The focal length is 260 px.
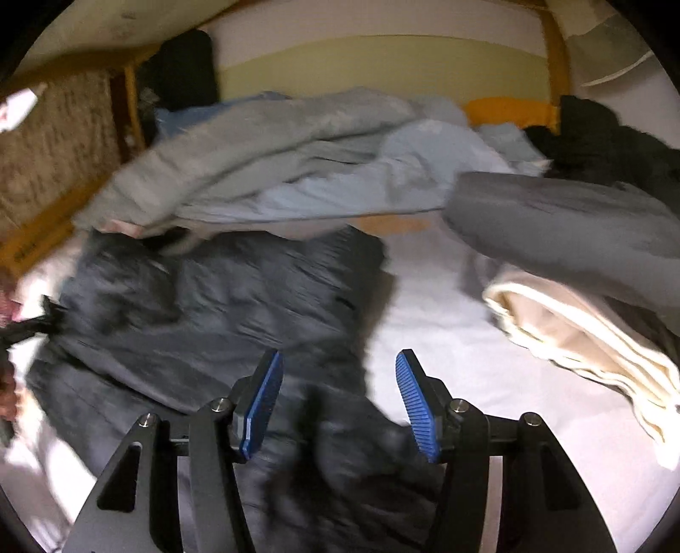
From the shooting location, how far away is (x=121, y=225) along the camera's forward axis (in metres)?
0.633

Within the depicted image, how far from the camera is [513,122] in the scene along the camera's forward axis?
547 mm

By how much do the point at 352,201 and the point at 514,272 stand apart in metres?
0.350

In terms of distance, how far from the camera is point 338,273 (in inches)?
10.07

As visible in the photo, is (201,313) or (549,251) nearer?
(549,251)

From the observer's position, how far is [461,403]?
0.075 metres

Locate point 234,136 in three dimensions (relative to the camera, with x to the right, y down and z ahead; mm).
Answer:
(-296, -422, 609)

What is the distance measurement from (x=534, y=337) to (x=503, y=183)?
150 mm

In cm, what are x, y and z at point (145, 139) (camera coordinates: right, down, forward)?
(-100.4, -75.9, 90.8)

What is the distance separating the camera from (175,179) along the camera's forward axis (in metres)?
0.609

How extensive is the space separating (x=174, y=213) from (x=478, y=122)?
1002 millimetres

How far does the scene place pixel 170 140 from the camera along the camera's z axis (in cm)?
68.8

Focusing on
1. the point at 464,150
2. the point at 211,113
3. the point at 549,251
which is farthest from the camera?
the point at 211,113

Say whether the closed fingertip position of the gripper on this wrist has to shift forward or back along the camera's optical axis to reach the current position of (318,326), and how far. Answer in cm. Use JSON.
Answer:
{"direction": "forward", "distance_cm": 9.6}

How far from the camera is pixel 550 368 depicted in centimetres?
17.5

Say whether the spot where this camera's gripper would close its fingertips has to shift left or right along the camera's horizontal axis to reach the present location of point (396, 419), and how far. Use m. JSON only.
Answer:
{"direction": "right", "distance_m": 0.041}

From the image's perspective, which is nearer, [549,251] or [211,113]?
[549,251]

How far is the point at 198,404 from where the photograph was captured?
6.69 inches

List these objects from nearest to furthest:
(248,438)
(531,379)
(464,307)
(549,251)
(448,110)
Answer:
1. (248,438)
2. (549,251)
3. (531,379)
4. (464,307)
5. (448,110)

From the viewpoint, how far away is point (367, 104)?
58.5cm

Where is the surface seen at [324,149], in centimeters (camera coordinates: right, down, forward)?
(-4.2, -35.7, 61.5)

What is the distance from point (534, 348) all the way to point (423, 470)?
0.506ft

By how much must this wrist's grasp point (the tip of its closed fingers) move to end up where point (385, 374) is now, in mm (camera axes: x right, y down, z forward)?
(37, 37, 81)

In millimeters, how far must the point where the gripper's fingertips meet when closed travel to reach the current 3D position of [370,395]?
86

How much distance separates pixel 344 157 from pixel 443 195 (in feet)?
0.950

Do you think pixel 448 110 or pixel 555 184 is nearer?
pixel 555 184

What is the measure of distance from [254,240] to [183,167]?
1.717 feet
